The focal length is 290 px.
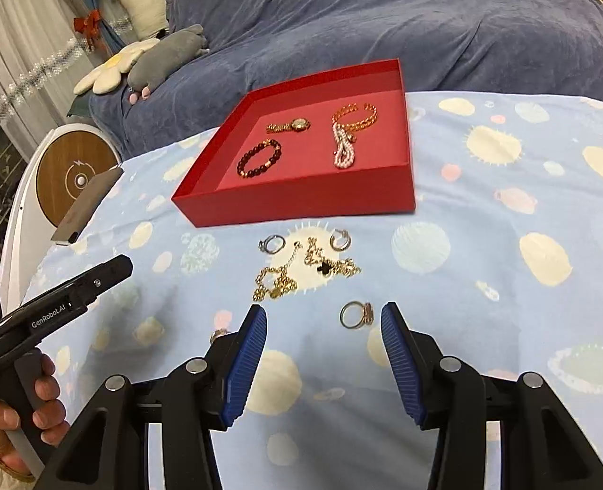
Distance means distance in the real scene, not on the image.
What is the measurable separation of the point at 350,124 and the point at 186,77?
91.3cm

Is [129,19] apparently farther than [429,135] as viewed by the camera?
Yes

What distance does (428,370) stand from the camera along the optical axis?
73 millimetres

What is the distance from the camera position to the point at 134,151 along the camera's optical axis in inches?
44.26

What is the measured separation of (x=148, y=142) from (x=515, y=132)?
49.31 inches

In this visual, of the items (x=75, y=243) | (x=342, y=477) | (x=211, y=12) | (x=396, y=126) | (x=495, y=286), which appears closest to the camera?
(x=342, y=477)

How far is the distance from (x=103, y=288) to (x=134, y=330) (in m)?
0.11

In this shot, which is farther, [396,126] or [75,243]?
[75,243]

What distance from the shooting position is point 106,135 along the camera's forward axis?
1057mm

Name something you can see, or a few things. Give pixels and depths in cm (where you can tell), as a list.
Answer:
- silver ring (272, 244)
- gold ring (356, 315)
- small hoop (340, 239)
- blue throw (417, 7): 63.3 cm

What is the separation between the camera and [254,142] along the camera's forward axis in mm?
395

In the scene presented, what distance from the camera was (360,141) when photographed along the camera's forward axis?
308mm

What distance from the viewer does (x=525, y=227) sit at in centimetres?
17.9

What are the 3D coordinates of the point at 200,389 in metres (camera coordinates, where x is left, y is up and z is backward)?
(0.029, -0.041, -0.071)

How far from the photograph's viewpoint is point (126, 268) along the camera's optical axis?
0.20m

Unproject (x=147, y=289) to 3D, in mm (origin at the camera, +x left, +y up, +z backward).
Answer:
(172, -50, -291)

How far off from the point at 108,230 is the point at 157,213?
127 mm

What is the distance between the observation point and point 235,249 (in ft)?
0.91
